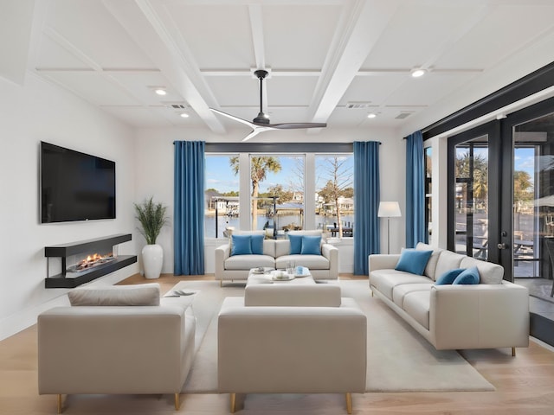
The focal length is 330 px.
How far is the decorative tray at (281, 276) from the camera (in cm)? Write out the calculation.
Edges: (271, 276), (294, 276)
Physical size ≈ 29.4 cm
Apparent size = 294 − 271 = 23 px
Depth = focal length × physical size ÷ apparent size = 330 × 29.4 ÷ 23 = 421.8 cm
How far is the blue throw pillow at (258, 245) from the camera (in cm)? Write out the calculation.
Edges: (257, 234), (256, 254)
Physical size ≈ 35.5 cm
Apparent size = √((257 − 256)² + (254 − 234)²) = 20 px
Depth = focal length × physical size ÷ apparent size = 330 × 35.5 ÷ 20 = 585.8 cm
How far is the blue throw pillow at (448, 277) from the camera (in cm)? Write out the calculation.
Edges: (435, 284), (465, 269)
Physical size ≈ 32.3 cm
Apparent size = √((465 − 435)² + (284 − 269)²) = 34 px
Depth = focal length × physical size ÷ apparent size = 330 × 32.3 ÷ 34 = 313.5 cm
